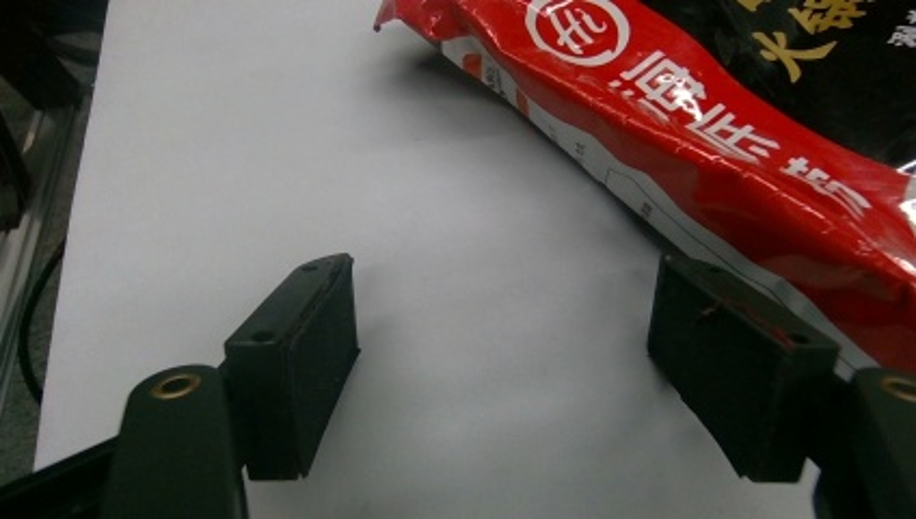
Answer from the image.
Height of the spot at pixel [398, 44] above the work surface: 0.0 cm.
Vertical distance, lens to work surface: 10.6 cm.
